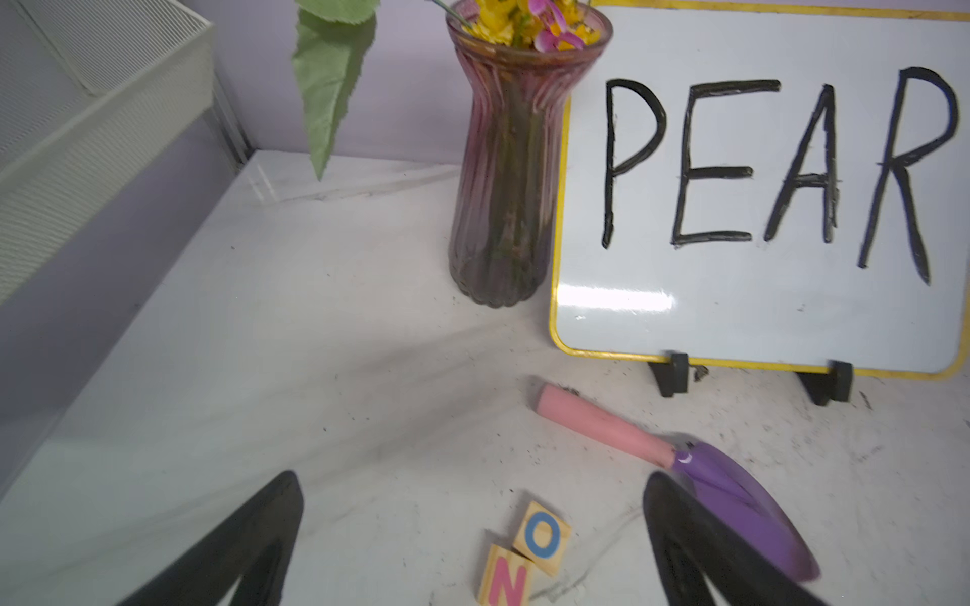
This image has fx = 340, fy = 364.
> Can you estimate how wide the block located at (543, 533) actually is?
Probably around 3.2 centimetres.
> Compare the depth of the whiteboard located at (779, 301) and the block located at (543, 533). Which is farther?
The whiteboard is the more distant one.
